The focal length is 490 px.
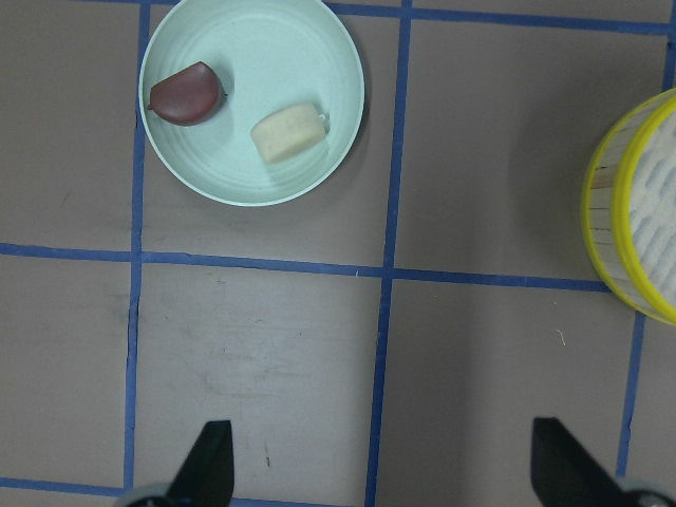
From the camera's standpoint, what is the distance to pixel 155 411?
477 mm

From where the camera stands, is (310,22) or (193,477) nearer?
(193,477)

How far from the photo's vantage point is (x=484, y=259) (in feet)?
1.50

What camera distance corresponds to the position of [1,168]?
1.520 feet

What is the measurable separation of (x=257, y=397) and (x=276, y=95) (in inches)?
11.30

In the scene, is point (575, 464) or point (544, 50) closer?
point (575, 464)

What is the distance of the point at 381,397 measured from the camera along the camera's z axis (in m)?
0.47

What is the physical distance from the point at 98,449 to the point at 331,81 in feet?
1.38

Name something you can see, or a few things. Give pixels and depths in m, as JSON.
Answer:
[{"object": "cream-white bun", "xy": [288, 133], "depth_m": 0.421}, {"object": "dark reddish-brown bun", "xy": [187, 93], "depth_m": 0.417}]

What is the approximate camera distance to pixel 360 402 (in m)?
0.47

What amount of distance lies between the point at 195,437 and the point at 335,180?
0.935 feet

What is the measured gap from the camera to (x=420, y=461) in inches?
18.65

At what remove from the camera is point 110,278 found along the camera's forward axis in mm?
468

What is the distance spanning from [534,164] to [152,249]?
367mm

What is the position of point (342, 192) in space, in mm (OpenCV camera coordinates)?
(0, -56, 457)

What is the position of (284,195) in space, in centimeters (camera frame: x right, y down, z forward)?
(-5.2, -5.1, 44.0)

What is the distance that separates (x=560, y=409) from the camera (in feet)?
1.53

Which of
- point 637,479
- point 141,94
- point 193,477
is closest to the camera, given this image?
point 193,477
